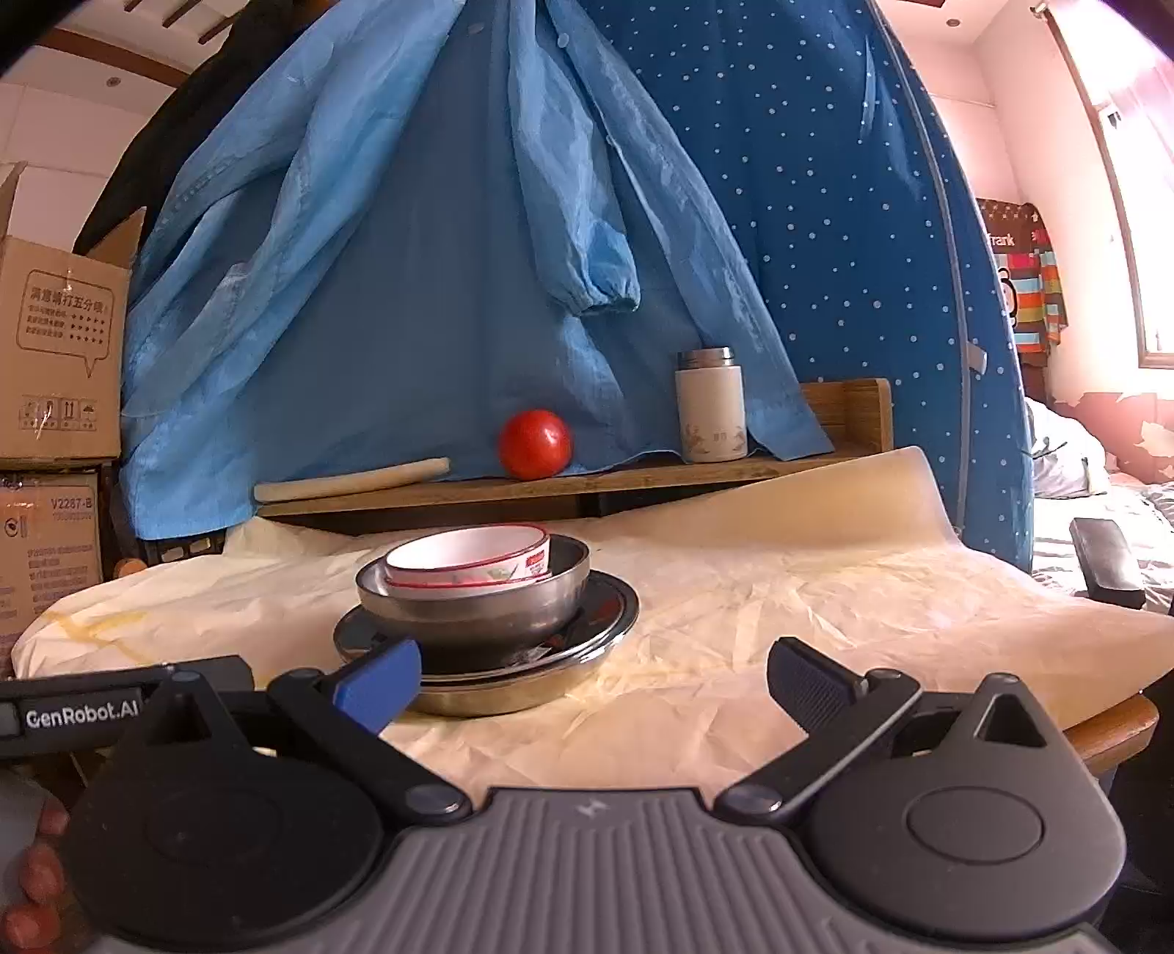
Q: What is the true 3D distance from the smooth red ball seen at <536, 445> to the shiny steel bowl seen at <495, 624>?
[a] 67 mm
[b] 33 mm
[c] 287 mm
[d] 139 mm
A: c
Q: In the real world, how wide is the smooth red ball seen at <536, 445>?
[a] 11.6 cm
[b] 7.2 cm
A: b
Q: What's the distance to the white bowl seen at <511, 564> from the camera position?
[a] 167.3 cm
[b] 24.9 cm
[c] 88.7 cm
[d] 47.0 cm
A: b
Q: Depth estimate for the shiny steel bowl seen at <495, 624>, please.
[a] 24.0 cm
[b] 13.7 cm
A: a
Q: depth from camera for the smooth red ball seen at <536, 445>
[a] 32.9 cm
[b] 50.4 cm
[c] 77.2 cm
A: b
